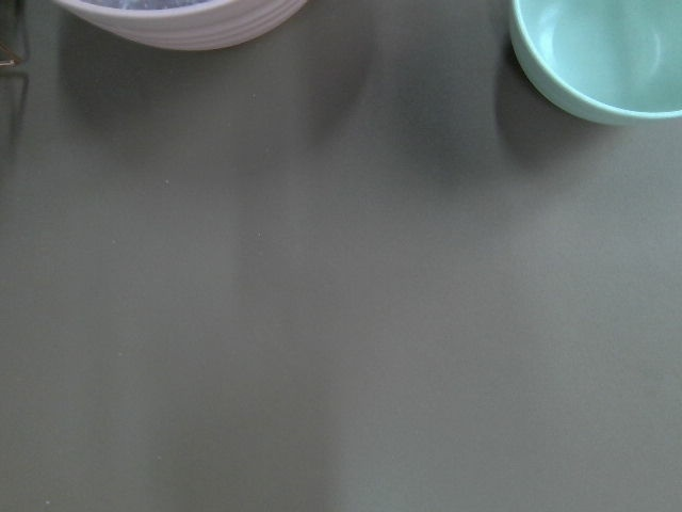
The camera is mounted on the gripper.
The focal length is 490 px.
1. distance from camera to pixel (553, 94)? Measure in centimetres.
26.8 centimetres
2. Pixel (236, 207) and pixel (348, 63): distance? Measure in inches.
4.5 inches
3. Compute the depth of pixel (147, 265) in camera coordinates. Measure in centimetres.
30.2 centimetres
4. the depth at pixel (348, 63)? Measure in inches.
12.2 inches
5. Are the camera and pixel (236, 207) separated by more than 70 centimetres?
nope
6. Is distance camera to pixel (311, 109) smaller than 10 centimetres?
nope
